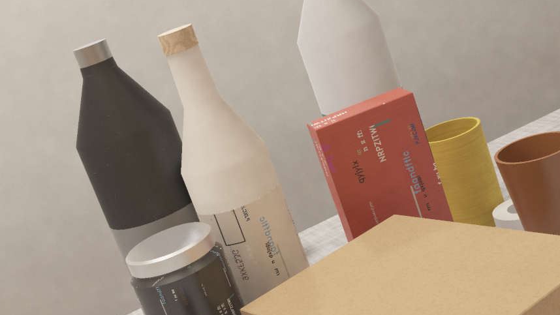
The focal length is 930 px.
So is the box at pixel (378,162) further from the camera than 60 centimeters, would you say? -> Yes
So is the mug at pixel (465,170) further from the camera than 60 centimeters, would you say? -> Yes
So is the jar at pixel (185,278) further from the camera than 100 centimeters, would you say? -> No
